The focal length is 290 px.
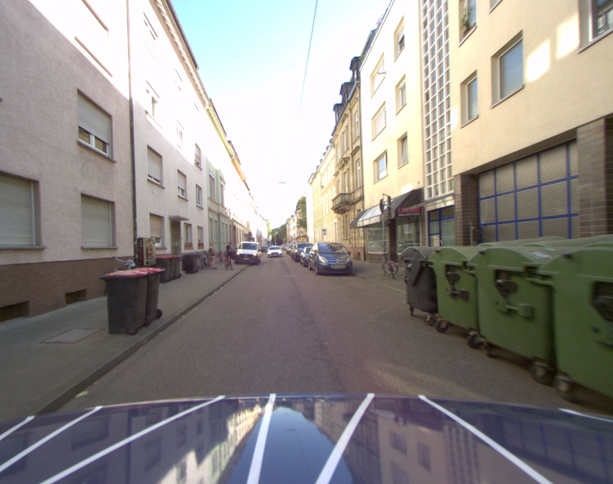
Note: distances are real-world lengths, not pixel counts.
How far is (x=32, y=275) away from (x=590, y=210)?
1152 cm

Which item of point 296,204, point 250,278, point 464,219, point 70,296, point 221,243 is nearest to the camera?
point 70,296

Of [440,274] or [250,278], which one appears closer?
[440,274]

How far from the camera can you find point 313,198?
171ft

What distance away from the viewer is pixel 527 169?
10543mm

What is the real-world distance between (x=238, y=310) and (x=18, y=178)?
17.8 feet

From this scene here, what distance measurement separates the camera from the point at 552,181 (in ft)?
26.4

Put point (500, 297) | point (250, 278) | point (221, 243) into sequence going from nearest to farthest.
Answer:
1. point (500, 297)
2. point (250, 278)
3. point (221, 243)

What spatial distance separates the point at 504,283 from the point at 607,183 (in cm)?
486

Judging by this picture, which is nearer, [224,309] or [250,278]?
[224,309]

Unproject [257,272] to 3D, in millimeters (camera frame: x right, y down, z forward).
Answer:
(-3127, 1893, 17491)

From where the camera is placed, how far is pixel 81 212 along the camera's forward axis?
720cm

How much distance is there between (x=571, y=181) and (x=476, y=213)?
313 centimetres

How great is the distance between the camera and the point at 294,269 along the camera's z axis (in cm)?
1869

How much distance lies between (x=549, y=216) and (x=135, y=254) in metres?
12.2

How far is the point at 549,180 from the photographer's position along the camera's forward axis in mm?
8184

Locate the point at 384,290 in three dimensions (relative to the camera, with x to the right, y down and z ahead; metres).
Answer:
(2.59, 1.67, 10.30)

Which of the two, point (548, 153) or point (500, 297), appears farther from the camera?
point (548, 153)

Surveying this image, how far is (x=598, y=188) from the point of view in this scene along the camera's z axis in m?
6.49

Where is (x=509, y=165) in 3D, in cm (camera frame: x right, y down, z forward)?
(656, -250, 1046)

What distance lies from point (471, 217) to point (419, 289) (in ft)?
21.2

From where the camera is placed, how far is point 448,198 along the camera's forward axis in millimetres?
10981

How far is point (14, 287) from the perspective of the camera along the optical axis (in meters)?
4.92
